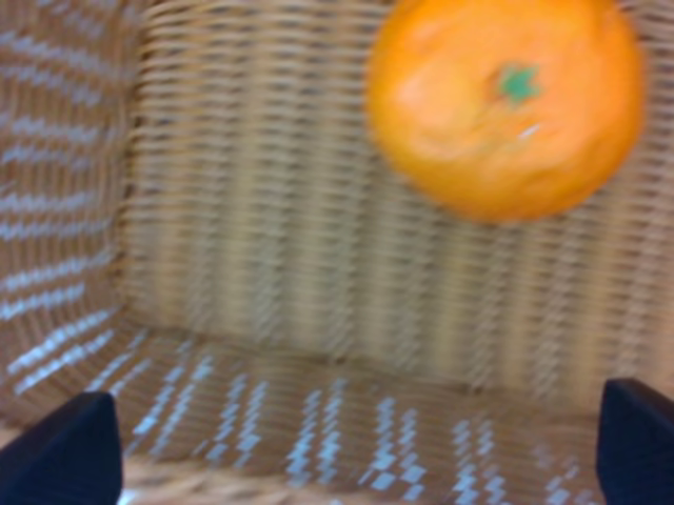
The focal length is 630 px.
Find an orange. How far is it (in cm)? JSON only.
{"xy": [507, 104], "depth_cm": 15.2}
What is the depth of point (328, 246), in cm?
21.4
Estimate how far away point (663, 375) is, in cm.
21.2
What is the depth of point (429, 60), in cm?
15.9
